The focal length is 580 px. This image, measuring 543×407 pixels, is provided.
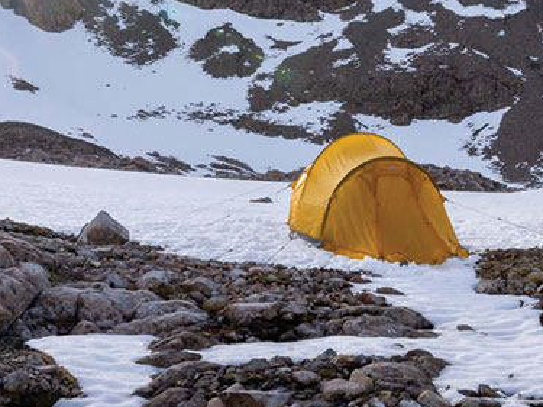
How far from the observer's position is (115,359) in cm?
660

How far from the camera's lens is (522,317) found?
837 centimetres

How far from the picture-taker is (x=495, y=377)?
5938 millimetres

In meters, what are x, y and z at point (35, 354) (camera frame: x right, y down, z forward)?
(-2.19, 1.38, 6.26)

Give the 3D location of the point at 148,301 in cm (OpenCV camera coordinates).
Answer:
(-156, 125, 836)

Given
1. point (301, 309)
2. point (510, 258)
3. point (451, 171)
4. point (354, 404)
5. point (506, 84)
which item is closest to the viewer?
point (354, 404)

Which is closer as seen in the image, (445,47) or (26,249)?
(26,249)

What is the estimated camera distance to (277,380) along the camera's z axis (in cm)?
574

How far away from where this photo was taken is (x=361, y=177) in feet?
43.1

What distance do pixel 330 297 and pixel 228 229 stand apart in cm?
641

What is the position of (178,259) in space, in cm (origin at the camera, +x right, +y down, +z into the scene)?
(-164, 99, 1153)

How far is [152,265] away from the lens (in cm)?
1054

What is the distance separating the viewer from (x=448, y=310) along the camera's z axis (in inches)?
353

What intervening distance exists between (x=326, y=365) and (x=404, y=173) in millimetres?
7823

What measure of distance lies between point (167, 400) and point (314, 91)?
67925 millimetres

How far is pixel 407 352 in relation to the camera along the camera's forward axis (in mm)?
6553

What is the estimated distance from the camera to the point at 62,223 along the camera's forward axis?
15004mm

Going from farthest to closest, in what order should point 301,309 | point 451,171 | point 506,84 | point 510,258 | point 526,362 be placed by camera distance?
point 506,84
point 451,171
point 510,258
point 301,309
point 526,362

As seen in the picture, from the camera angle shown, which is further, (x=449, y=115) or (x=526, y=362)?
(x=449, y=115)

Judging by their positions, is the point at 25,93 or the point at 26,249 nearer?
the point at 26,249

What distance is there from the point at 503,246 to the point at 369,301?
647 cm

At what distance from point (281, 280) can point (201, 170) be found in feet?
144

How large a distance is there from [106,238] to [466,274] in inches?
285
